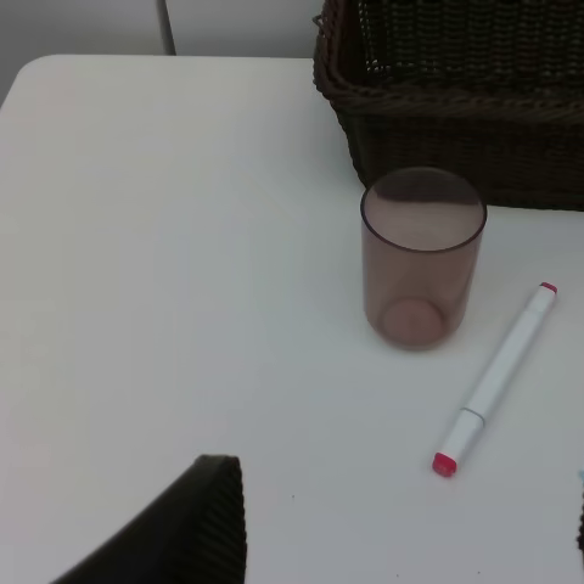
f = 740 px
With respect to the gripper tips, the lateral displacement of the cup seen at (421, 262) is 13 mm right.
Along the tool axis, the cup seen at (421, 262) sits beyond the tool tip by 273 mm.
